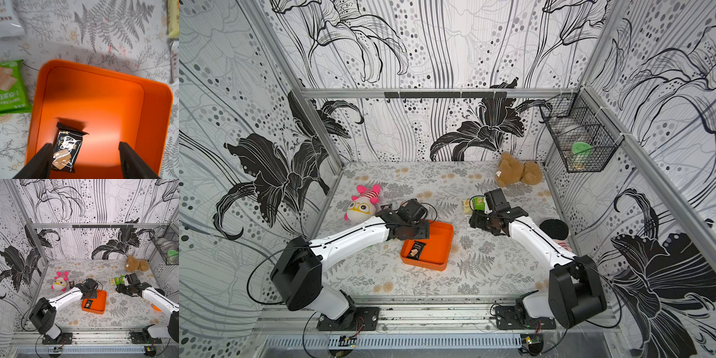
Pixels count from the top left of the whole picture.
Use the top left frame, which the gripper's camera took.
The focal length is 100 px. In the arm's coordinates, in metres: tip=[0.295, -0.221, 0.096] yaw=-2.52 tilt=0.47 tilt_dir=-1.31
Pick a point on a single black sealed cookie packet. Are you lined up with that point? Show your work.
Single black sealed cookie packet: at (67, 148)
Spot straight below the gripper: (75, 118)
Offset right in the image ≈ -0.014 m
Offset up in the image ≈ -0.039 m
Image right, in the arm's axes = (cos(yaw), sin(yaw)) = (cos(-2.52), sin(-2.52)) = (-0.813, -0.582)
Image up, in the arm's axes = (-sin(yaw), cos(yaw)) = (0.582, -0.813)
Move = offset right * image right + offset up * image up = -0.014 * (-0.813, -0.582) + (-0.039) * (0.582, -0.813) = (-0.011, 0.040) m
Target = tip + move = (0.295, -0.221) + (-0.011, 0.040) = (0.284, -0.181) m
Distance to move = sqrt((-0.011)^2 + 0.040^2) = 0.041 m
Lined up (within 0.02 m)? 0.041 >= 0.02, so no
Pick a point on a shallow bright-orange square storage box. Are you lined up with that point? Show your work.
Shallow bright-orange square storage box: at (94, 96)
Spot straight below the gripper: (75, 118)
Offset right in the image ≈ 0.035 m
Offset up in the image ≈ 0.037 m
Image right, in the arm's axes = (cos(yaw), sin(yaw)) = (cos(-2.52), sin(-2.52)) = (-0.813, -0.582)
Image up, in the arm's axes = (-sin(yaw), cos(yaw)) = (0.582, -0.813)
Move = offset right * image right + offset up * image up = 0.035 * (-0.813, -0.582) + 0.037 * (0.582, -0.813) = (-0.007, -0.050) m
Target = tip + move = (0.295, -0.221) + (-0.007, -0.050) = (0.288, -0.271) m
Distance to move = sqrt((-0.007)^2 + (-0.050)^2) = 0.050 m
Lined up (within 0.02 m)? 0.050 >= 0.02, so no
